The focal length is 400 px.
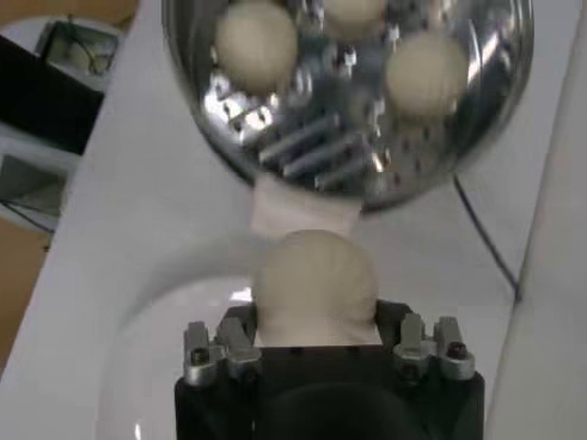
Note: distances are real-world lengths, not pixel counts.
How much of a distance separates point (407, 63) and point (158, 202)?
1.107ft

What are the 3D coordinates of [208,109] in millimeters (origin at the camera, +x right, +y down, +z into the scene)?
(-78, -102, 368)

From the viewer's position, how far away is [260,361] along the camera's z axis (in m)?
0.157

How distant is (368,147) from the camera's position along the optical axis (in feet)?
1.209

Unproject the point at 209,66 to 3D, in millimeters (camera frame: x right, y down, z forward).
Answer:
(-78, -143, 373)

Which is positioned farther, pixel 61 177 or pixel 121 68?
pixel 61 177

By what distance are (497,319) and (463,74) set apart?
32.8cm

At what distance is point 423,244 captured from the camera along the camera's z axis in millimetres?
514

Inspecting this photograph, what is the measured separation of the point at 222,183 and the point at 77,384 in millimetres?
302

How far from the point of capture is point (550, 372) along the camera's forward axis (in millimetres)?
415

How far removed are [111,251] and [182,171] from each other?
0.133 m

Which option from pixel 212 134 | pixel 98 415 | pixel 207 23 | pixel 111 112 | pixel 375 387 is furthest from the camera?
pixel 111 112

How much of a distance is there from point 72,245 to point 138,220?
0.086 meters

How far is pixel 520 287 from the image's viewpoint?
0.509 meters

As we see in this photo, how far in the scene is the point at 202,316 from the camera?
478 mm

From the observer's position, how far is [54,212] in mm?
1088

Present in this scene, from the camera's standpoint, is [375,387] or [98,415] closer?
[375,387]

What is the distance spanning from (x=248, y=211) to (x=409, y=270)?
0.224m

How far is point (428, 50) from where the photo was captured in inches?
13.60

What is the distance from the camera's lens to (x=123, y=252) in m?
0.500

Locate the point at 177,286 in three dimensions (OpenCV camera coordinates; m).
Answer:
(-0.145, 0.083, 0.497)

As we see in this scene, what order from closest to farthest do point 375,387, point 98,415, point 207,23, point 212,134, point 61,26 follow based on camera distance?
point 375,387 → point 212,134 → point 207,23 → point 98,415 → point 61,26

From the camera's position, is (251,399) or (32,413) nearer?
(251,399)
